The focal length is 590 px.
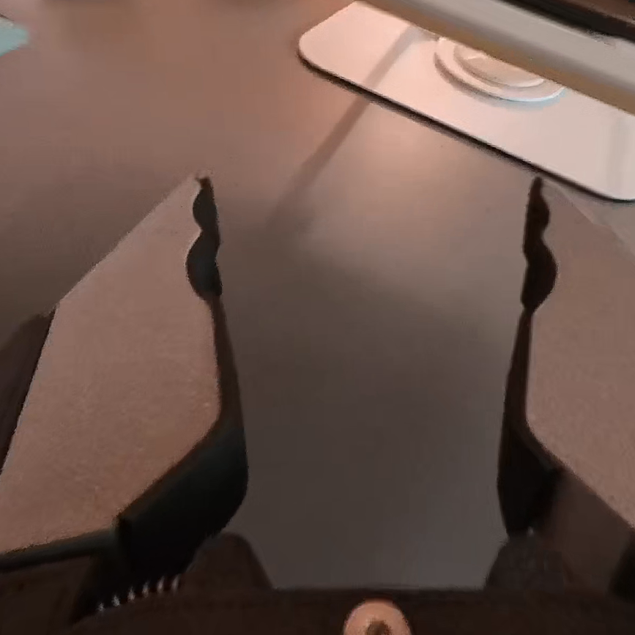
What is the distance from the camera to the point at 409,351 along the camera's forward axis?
0.226 meters

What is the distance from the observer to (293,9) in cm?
37.8

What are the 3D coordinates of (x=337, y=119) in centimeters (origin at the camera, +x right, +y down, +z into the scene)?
(1.2, -11.0, 30.8)

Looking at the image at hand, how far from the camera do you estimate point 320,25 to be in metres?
0.359

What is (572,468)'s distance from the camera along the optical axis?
0.225 ft

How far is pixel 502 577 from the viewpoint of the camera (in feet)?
0.200

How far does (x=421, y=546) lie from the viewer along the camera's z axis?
18.6 centimetres

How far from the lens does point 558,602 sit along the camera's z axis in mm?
55

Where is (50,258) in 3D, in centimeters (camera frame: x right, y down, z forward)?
(-9.9, -2.5, 23.4)

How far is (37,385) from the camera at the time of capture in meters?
0.084

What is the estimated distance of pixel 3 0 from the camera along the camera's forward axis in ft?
1.110
